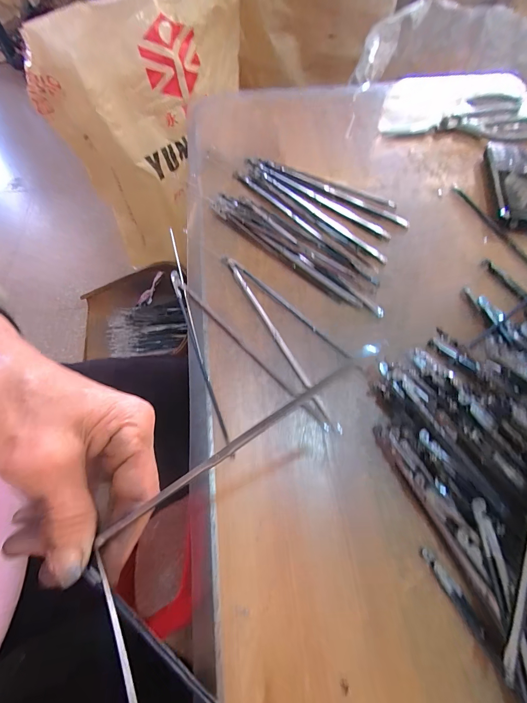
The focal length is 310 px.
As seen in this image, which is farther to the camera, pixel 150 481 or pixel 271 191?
pixel 271 191

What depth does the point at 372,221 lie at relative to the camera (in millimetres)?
324

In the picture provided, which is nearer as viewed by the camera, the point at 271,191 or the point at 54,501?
the point at 54,501

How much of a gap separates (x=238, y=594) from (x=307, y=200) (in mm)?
342

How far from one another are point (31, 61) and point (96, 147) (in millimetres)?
137

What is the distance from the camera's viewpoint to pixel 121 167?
0.651 metres

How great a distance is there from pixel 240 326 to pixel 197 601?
0.620 feet

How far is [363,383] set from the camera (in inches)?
9.74

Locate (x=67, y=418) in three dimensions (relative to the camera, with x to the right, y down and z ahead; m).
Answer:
(-0.094, 0.032, 0.151)

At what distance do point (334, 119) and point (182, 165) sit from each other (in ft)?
1.286

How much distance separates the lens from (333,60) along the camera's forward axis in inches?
28.64

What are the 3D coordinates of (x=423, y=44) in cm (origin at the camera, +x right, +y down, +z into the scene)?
(32.6, -62.6, 64.0)

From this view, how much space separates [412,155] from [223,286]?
0.927 ft

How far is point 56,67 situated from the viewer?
475 mm

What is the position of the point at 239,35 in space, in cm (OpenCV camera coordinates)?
(-4.5, -59.3, 59.0)

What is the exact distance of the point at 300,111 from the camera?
1.286ft

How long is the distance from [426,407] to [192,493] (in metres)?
0.167

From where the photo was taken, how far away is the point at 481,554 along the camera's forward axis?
0.178m

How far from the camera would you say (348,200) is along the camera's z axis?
33.2 cm

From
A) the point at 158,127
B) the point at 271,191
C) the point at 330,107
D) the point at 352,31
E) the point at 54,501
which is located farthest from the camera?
the point at 352,31

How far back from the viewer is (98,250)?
4.413 feet

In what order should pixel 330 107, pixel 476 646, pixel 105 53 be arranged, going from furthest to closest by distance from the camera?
pixel 105 53 > pixel 330 107 > pixel 476 646

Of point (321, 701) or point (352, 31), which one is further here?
point (352, 31)
